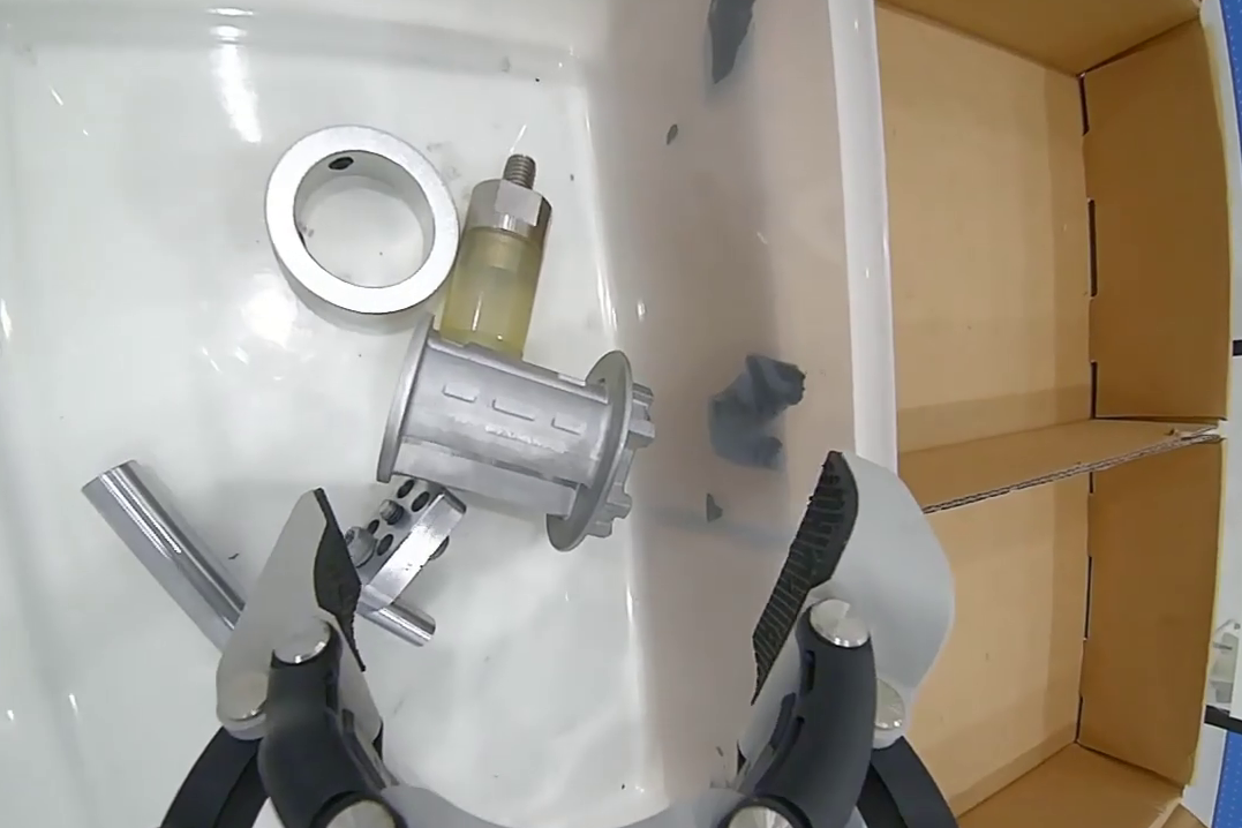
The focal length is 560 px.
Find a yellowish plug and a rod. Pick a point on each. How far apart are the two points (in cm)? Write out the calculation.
Yellowish plug: at (494, 265), depth ≈ 15.3 cm
Rod: at (158, 539), depth ≈ 13.8 cm
Gap in the image plane ≈ 10.8 cm
Depth gap = 15.3 − 13.8 = 1.5 cm
Distance = √(gap in the image plane² + depth gap²) = √(10.8² + 1.5²) = 10.9 cm
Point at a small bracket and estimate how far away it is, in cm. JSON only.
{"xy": [408, 539], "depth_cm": 14.7}
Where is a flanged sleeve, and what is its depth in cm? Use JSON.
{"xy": [513, 433], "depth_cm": 14.0}
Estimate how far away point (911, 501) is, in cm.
9.7
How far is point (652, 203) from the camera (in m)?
0.168
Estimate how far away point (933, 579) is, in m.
0.088
